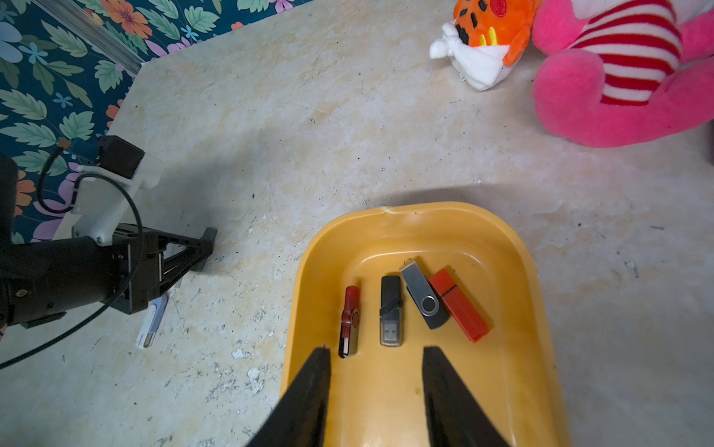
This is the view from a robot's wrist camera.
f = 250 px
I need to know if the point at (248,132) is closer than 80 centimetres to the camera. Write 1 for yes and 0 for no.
1
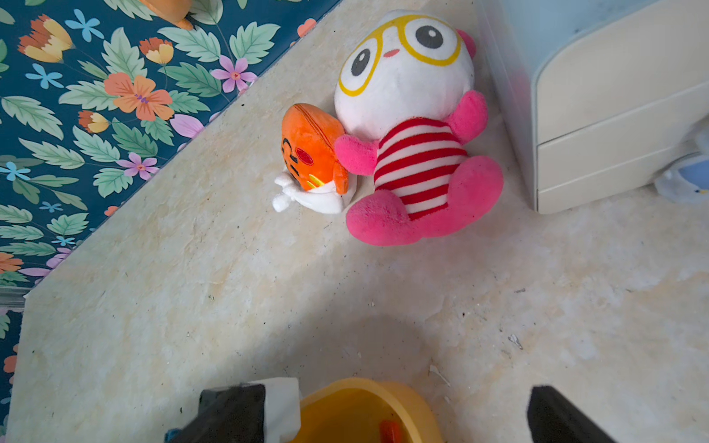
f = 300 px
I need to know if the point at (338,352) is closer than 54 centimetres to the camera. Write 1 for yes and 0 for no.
1
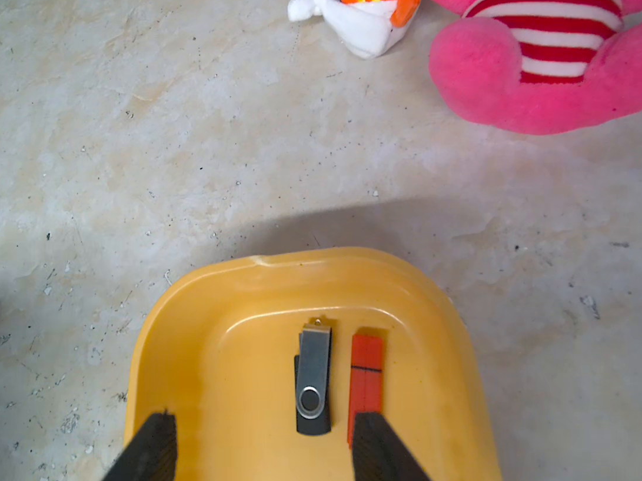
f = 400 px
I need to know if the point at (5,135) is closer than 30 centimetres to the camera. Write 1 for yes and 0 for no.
0
